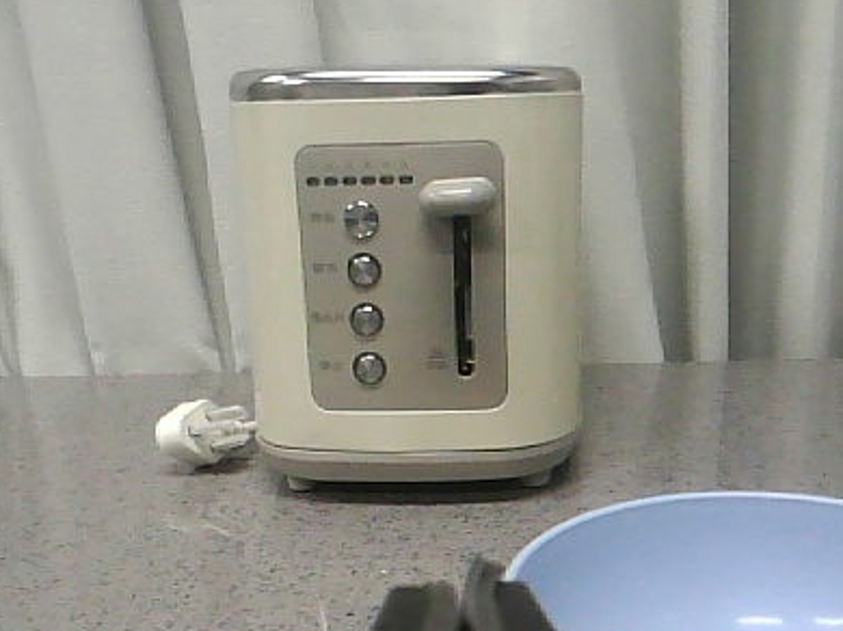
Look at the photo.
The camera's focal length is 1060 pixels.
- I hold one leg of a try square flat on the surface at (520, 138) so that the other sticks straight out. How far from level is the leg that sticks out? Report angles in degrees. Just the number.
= 4
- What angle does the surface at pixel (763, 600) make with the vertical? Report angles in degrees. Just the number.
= 29
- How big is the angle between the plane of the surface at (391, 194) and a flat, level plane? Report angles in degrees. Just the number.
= 89
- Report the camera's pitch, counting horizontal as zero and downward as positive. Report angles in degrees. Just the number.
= 11
